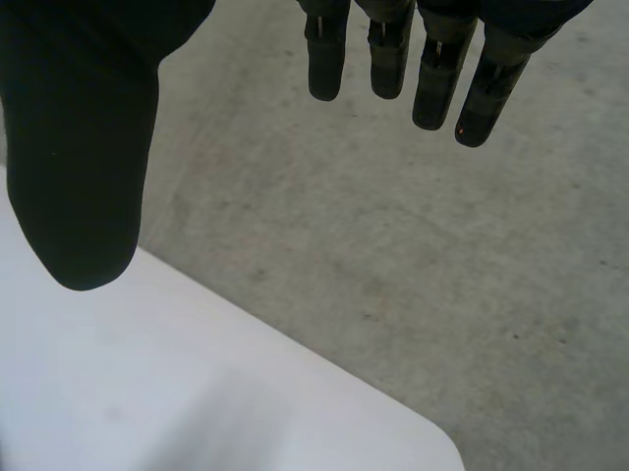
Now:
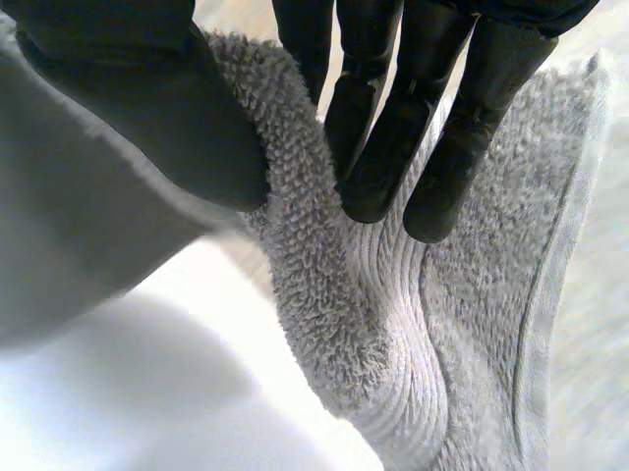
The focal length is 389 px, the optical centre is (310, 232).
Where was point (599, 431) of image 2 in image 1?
[463, 298]
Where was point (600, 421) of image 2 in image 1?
[463, 291]
